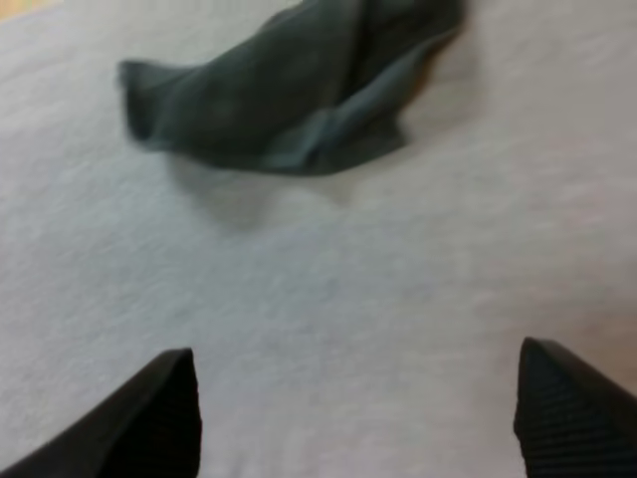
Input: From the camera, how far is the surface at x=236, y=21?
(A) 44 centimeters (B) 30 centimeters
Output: A
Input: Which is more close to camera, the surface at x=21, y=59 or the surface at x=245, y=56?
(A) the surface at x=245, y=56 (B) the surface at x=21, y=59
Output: A
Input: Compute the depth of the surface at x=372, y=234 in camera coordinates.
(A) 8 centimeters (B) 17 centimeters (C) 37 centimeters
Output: C
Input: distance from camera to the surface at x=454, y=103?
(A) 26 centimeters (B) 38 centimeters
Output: B
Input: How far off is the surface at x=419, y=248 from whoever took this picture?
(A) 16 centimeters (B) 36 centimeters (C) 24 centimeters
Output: B
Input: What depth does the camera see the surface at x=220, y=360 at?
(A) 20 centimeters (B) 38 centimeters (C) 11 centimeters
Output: B
